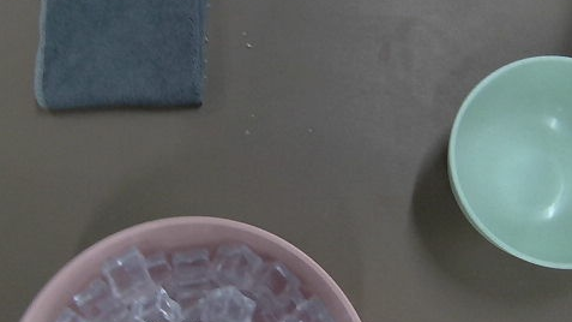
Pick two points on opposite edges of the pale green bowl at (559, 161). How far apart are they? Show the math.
True span ≈ 13.3 cm
Edge pixels: (559, 57), (559, 267)
Apparent span = 267 - 57 = 210 px
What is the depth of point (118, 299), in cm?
32.3
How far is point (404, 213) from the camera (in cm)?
39.4
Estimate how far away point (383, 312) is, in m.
0.381
